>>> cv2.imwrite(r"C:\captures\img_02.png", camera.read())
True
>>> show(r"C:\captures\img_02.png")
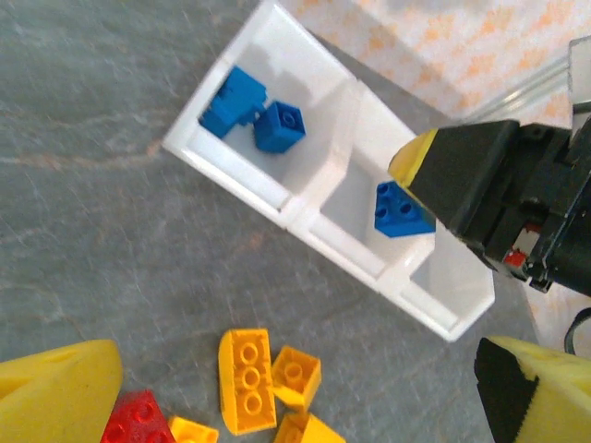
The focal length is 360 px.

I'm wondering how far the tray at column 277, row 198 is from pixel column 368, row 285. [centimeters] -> That's roughly 12.9 centimeters.
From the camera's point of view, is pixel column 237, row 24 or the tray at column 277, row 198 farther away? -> Pixel column 237, row 24, by depth.
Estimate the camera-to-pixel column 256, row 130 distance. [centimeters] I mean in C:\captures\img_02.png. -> Roughly 35.9 centimeters.
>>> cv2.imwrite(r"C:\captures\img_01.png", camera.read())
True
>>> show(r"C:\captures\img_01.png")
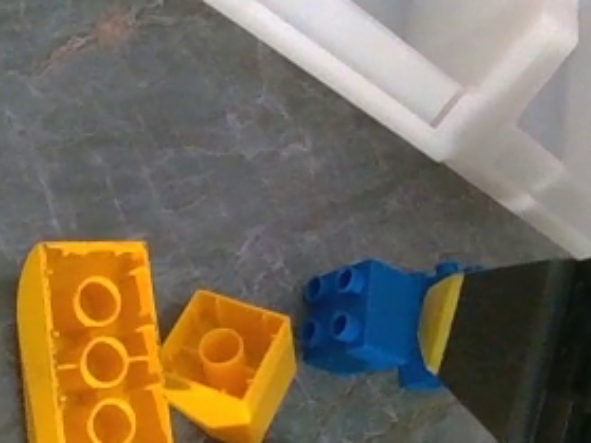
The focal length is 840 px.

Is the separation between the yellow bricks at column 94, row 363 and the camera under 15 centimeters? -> No.
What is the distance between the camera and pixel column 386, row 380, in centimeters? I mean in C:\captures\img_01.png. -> Around 31.2 centimeters.
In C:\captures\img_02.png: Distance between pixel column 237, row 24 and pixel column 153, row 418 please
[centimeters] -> Best guess: 40.9 centimeters.
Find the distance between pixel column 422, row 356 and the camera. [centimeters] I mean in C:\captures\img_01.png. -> Depth: 28.2 centimeters.
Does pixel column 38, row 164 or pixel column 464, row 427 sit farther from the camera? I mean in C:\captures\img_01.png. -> Pixel column 464, row 427 is farther.
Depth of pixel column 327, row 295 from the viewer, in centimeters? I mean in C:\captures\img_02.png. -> Roughly 34.9 centimeters from the viewpoint.
